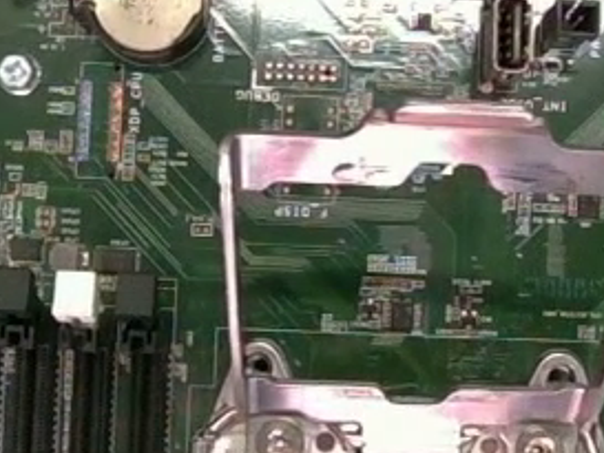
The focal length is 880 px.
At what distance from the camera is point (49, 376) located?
0.520 ft

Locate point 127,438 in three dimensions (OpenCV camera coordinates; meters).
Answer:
(-0.031, 0.038, 0.159)

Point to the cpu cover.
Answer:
(436, 153)

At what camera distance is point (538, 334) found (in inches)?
6.33

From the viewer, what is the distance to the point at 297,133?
0.542 ft

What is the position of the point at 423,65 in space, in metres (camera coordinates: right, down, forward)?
(0.023, -0.030, 0.164)

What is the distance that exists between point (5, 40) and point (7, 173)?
0.081 ft

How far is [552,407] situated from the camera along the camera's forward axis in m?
0.155

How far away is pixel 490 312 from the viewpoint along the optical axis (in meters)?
0.161

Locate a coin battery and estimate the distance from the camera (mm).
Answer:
[147,3], 160 mm

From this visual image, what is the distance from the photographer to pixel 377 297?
0.162 meters

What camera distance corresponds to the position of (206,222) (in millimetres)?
164

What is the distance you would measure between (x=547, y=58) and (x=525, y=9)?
1.6 centimetres

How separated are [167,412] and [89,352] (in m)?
0.018

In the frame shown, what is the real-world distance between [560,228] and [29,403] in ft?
0.333

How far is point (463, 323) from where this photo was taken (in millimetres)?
161
